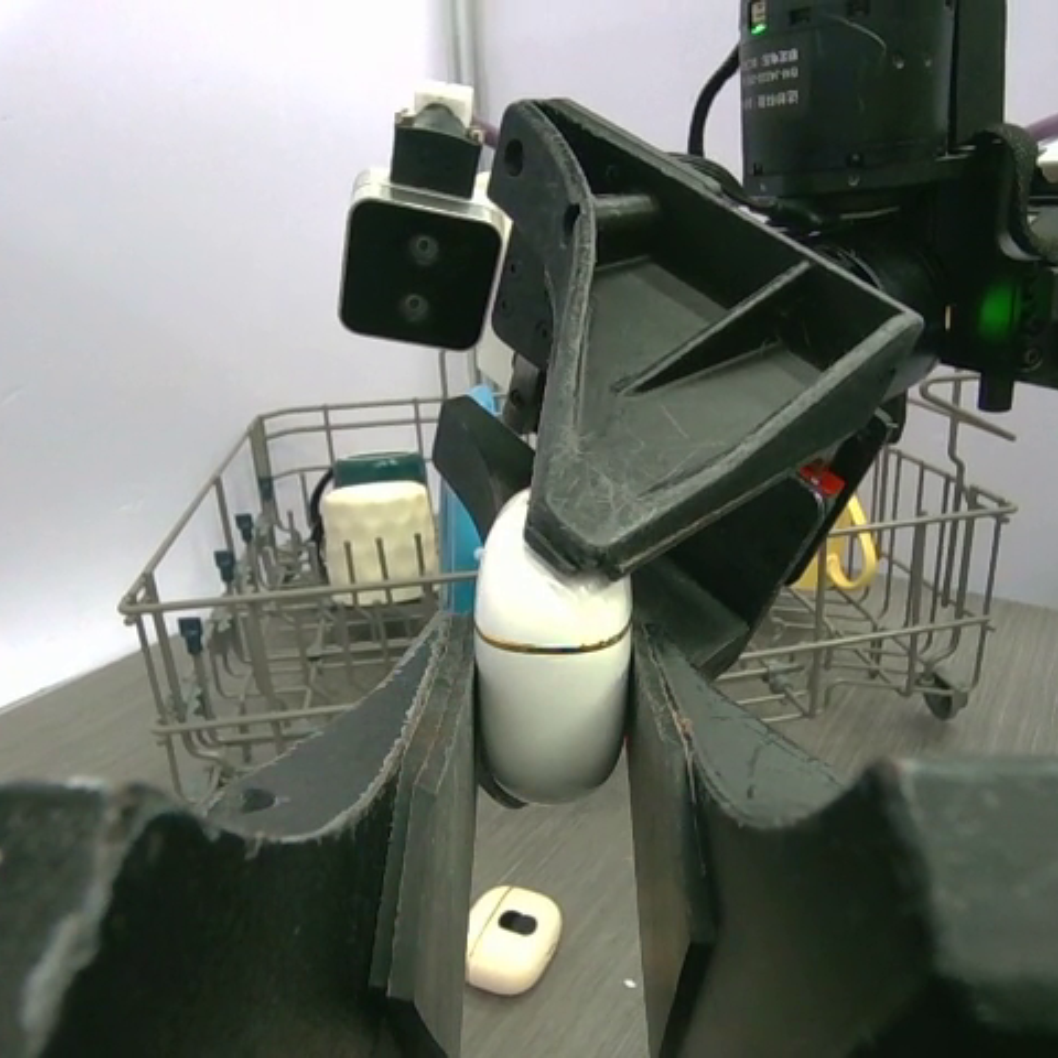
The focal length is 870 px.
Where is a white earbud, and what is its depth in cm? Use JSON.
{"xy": [554, 633], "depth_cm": 11.5}
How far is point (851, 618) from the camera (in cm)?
67.9
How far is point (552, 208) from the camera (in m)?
0.169
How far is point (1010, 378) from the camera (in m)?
0.252
